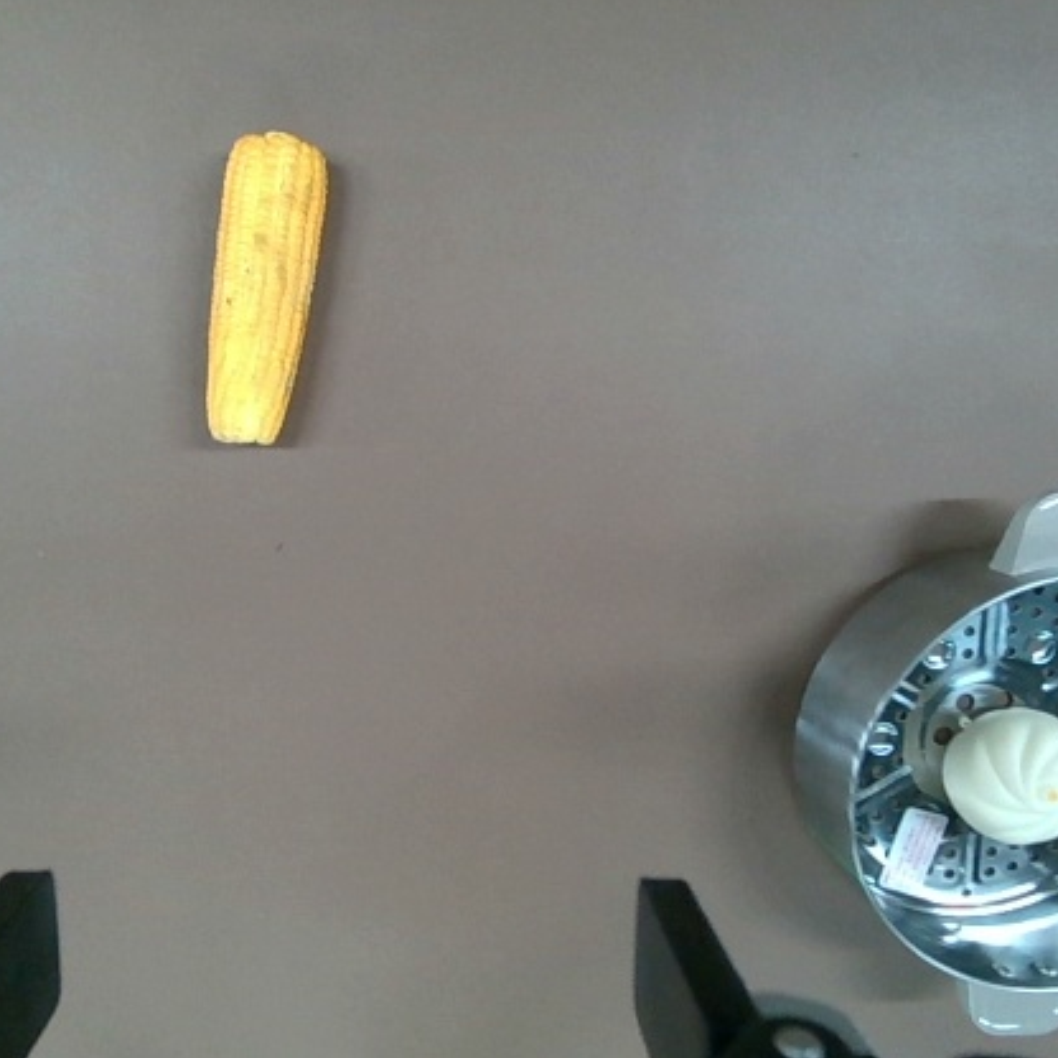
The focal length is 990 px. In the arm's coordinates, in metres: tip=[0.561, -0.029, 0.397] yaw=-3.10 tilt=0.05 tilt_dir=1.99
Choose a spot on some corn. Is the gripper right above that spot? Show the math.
Corn: at (275, 181)
Spot straight below the gripper: (381, 534)
Gap right in the picture ≈ -0.047 m
Gap up in the picture ≈ 0.183 m
Picture right, in the arm's axes = (cos(yaw), sin(yaw)) = (cos(-3.10), sin(-3.10)) = (-0.999, -0.042)
Picture up, in the arm's axes = (-sin(yaw), cos(yaw)) = (0.042, -0.999)
Move = gap right × picture right + gap up × picture up = -0.047 × (-0.999, -0.042) + 0.183 × (0.042, -0.999) = (0.055, -0.181) m
Target = tip + move = (0.561, -0.029) + (0.055, -0.181) = (0.616, -0.210) m
Distance to move = √(0.055² + (-0.181)²) = 0.189 m
Lined up (within 0.02 m)? 0.189 ≥ 0.02, so no
